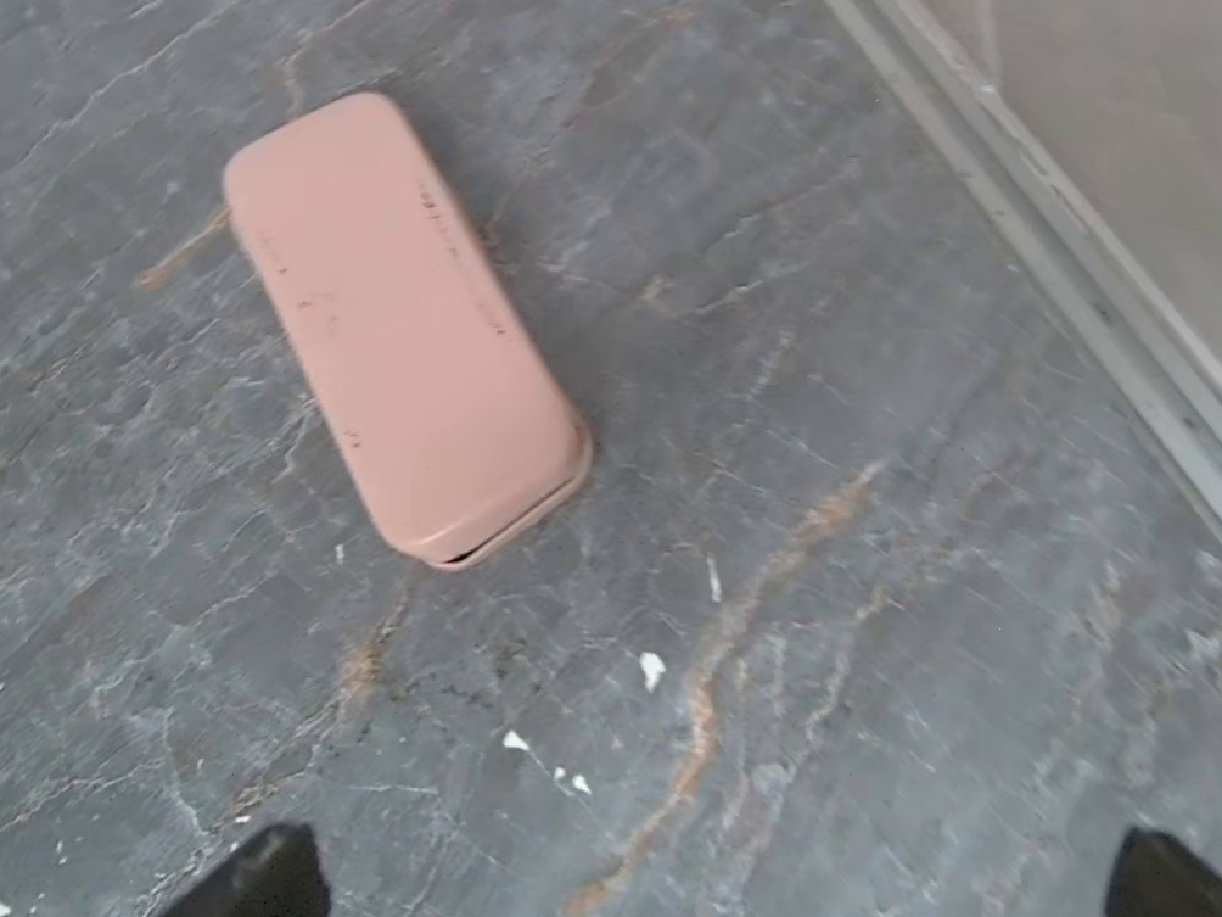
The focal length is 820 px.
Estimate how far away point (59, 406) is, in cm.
30.0
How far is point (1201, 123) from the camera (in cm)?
28.7
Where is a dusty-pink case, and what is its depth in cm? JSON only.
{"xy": [458, 431], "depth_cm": 26.4}
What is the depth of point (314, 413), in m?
0.297
